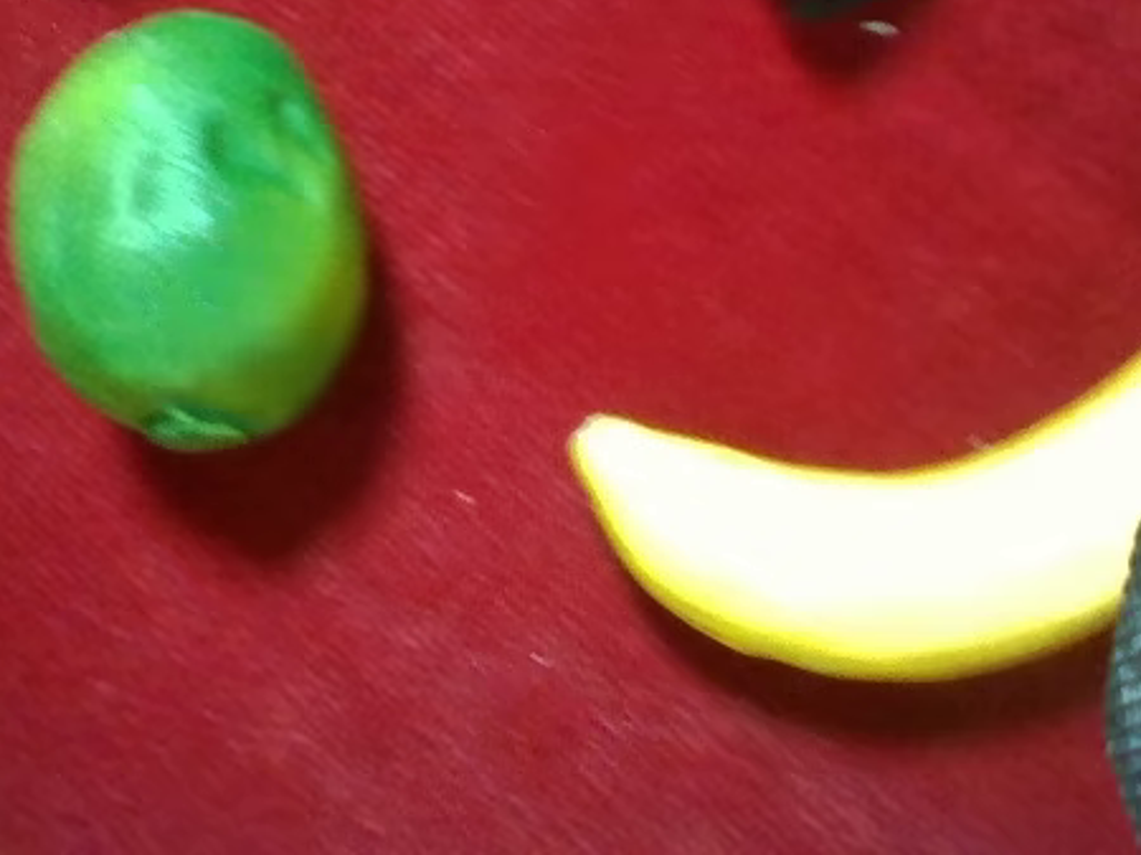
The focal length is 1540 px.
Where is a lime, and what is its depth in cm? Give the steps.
Location: (188, 227)
Edge pixels: (129, 27), (243, 440)
Apparent size = sqrt((243 - 129)^2 + (440 - 27)^2) = 428 px
Real size ≈ 7.8 cm
Depth = focal length * real size / apparent size = 1540 * 7.8 / 428 = 28.1 cm
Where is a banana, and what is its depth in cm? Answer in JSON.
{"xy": [969, 564], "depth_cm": 26.2}
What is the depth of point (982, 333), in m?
0.307
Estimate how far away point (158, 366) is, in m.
0.261
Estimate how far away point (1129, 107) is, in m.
0.317
